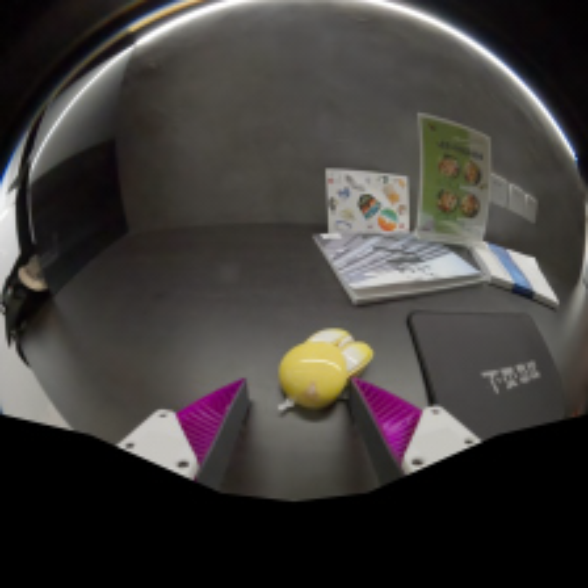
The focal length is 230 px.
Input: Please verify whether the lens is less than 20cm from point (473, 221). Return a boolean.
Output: false
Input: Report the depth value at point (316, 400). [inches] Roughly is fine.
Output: 6
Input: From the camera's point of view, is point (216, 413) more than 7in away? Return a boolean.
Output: false
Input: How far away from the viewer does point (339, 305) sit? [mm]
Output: 304
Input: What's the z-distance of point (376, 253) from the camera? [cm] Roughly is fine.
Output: 41
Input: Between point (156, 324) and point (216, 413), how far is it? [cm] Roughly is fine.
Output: 22
